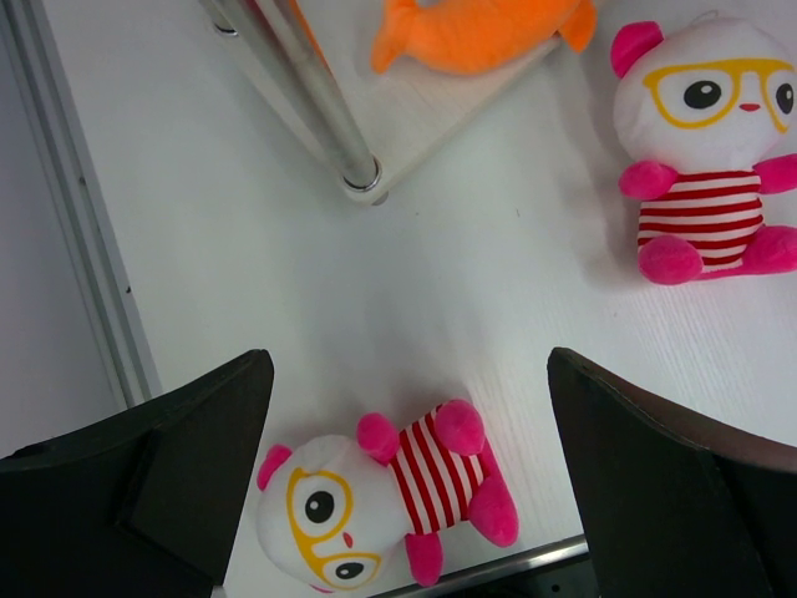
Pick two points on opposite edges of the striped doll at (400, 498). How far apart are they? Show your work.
Actual size ≈ 18.2 cm
Edges: (261, 545), (497, 467)
Size in the image = √((497 − 261)² + (545 − 467)²) = 249 px
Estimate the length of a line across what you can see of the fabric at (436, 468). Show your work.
Actual size ≈ 7.9 cm
Edges: (419, 420), (457, 522)
Size in the image = √((457 − 419)² + (522 − 420)²) = 109 px
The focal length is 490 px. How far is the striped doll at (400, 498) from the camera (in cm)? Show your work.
Distance from the camera = focal length × actual size ÷ size in the image = 490 × 18.2 ÷ 249 = 35.8 cm
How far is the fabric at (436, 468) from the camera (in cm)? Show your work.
Distance from the camera = focal length × actual size ÷ size in the image = 490 × 7.9 ÷ 109 = 35.5 cm
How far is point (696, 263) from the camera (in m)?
0.34
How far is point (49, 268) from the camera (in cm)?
44.8
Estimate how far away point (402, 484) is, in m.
0.35
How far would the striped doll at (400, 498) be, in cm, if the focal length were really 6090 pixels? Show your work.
Distance from the camera = focal length × actual size ÷ size in the image = 6090 × 18.2 ÷ 249 = 445.1 cm
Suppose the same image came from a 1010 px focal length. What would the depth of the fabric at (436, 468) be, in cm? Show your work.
Distance from the camera = focal length × actual size ÷ size in the image = 1010 × 7.9 ÷ 109 = 73.2 cm
